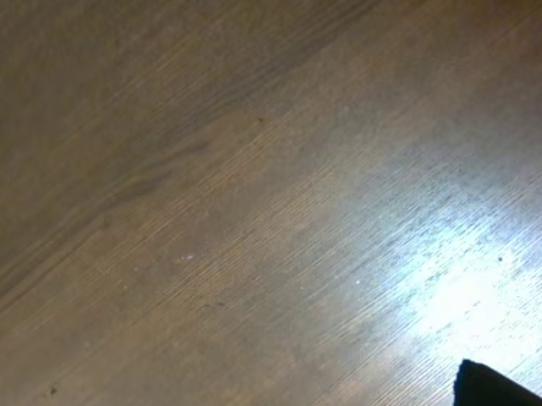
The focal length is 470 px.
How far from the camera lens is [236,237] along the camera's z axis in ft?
1.208

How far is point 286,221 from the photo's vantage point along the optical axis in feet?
1.231

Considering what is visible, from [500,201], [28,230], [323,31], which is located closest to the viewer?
[28,230]

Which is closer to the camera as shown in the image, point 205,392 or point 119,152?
point 119,152

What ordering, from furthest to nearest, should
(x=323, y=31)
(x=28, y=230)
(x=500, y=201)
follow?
(x=500, y=201) → (x=323, y=31) → (x=28, y=230)

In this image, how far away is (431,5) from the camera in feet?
1.268

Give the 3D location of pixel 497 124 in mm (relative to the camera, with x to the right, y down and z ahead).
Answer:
(175, -61, 404)

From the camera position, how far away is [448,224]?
40.2cm

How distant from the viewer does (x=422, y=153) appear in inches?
15.48

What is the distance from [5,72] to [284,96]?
0.692ft

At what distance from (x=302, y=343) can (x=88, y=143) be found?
0.232m

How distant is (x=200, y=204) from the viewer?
0.361 m

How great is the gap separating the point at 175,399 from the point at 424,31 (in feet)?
1.144

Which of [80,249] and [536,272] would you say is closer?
[80,249]

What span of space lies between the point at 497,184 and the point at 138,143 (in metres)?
0.287

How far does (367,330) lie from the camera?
39.5 cm

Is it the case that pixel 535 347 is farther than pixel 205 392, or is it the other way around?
pixel 535 347

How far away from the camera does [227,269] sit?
368mm

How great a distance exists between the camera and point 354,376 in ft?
1.298

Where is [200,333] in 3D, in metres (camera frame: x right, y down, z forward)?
(-0.057, 0.104, 0.367)

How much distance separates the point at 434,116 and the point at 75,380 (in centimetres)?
35.2

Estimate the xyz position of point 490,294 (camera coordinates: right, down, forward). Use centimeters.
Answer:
(17.6, 7.5, 41.3)

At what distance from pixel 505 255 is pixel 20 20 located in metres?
0.421
